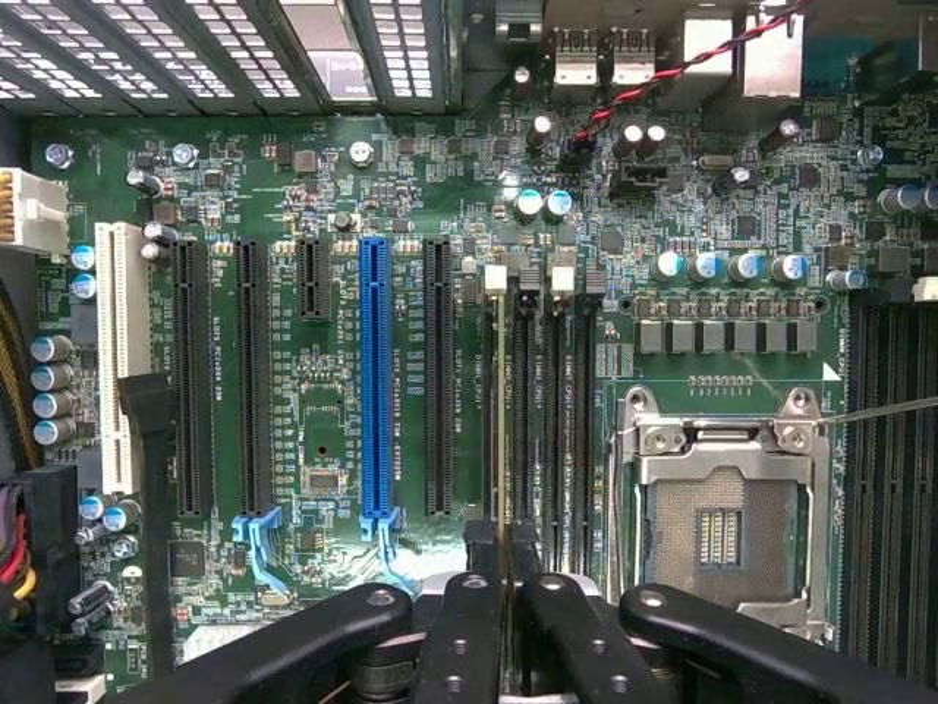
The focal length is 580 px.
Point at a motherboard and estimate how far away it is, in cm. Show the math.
Location: (421, 326)
Edge pixels: (74, 405), (846, 364)
Size in pixels = sqrt((846 - 74)^2 + (405 - 364)^2) = 773 px
True size ≈ 26.4 cm
Distance = focal length * true size / size in pixels = 580 * 26.4 / 773 = 19.8 cm
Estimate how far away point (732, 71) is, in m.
0.166
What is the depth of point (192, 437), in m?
0.187
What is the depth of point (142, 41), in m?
0.144
